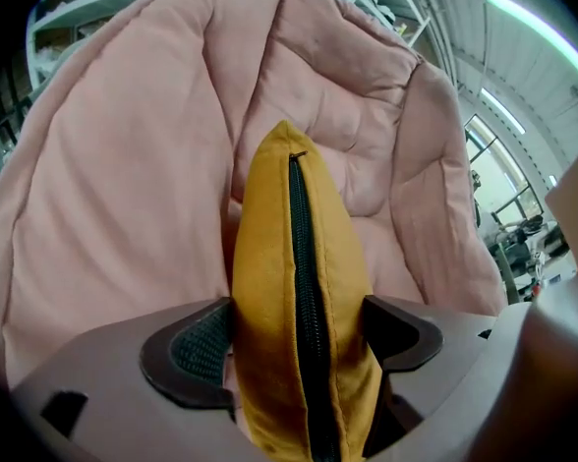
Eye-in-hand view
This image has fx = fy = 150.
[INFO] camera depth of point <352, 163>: 0.294 m
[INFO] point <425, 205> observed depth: 0.249 m
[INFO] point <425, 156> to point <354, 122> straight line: 0.191 m
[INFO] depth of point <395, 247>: 0.284 m
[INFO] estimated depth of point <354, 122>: 0.257 m
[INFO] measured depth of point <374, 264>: 0.267 m
